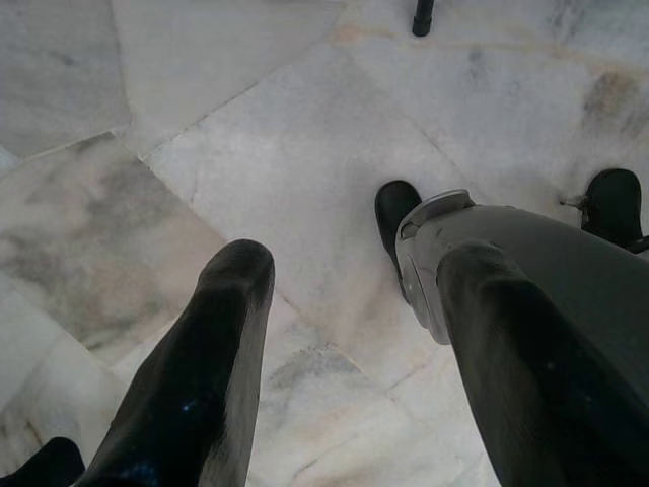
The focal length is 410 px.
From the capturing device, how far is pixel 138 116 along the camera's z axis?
1.897ft

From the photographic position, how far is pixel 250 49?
55.2cm

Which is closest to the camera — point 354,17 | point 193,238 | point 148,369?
point 148,369

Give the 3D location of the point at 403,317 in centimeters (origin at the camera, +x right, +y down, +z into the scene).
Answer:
(11.5, 10.4, 61.4)

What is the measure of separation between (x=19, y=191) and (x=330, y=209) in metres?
0.474

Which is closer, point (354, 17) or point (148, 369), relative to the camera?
point (148, 369)

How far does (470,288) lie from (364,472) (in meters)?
0.691

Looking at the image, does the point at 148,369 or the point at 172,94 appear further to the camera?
the point at 172,94

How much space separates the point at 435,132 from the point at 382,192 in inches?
4.34

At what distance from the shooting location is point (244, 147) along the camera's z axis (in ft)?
1.901

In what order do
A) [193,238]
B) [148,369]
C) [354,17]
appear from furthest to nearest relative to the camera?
[193,238]
[354,17]
[148,369]

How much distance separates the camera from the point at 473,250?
0.316 ft

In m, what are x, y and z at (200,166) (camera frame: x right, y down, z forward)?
(-0.182, -0.117, 0.588)

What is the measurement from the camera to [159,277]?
62.4cm

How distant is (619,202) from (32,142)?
84.2cm

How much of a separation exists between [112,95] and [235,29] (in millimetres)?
200

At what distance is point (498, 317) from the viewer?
0.074 metres

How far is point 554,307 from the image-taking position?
71mm

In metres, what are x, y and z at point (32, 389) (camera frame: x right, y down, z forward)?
(-0.499, 0.239, 0.690)

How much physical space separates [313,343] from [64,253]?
1.350ft

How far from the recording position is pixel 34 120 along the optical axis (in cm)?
59.2

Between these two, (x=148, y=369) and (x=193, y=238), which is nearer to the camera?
(x=148, y=369)

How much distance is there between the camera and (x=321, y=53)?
54.9cm
